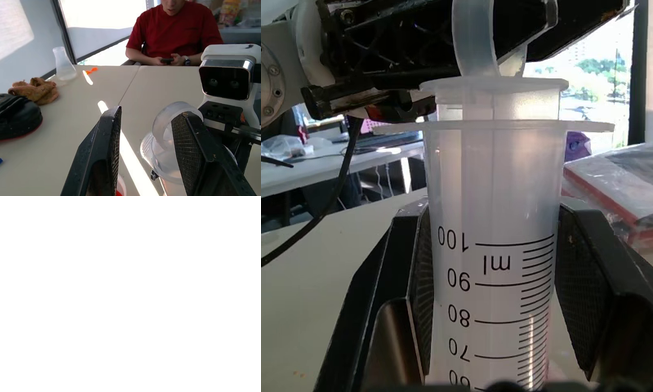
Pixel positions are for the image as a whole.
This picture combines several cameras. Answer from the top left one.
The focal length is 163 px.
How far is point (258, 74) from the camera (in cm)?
13.1
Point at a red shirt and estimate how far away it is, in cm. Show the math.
Position in the image: (174, 28)
Edges: (129, 36), (216, 25)
Span in the image = √((216 − 129)² + (36 − 25)²) = 88 px
True span ≈ 54.4 cm
Depth = focal length × true span ÷ span in the image = 163 × 54.4 ÷ 88 = 100.8 cm
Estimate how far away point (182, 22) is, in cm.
96.8
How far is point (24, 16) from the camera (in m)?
0.806
